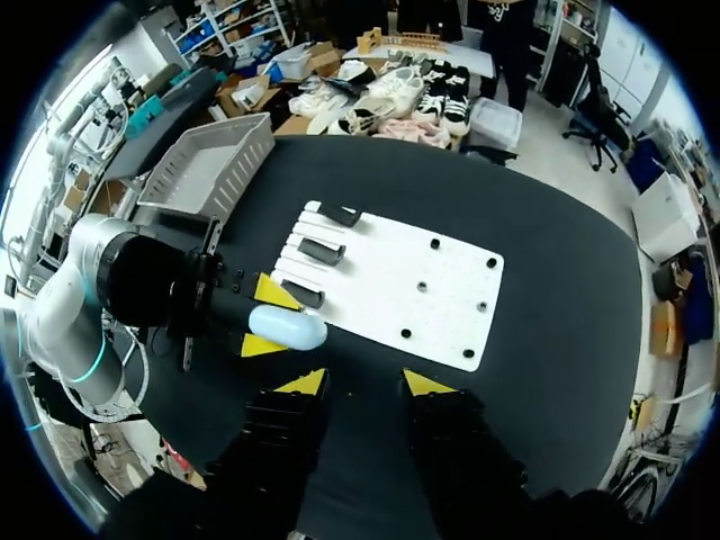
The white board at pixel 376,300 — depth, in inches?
11.4 inches

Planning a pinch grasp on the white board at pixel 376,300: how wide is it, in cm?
15.6 centimetres

